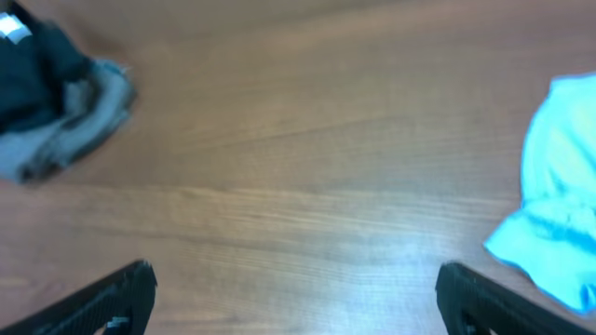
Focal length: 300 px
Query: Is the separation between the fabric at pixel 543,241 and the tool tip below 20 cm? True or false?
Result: false
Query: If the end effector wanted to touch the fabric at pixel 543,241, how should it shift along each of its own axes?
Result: right by 23.8 cm, down by 11.4 cm, forward by 16.2 cm
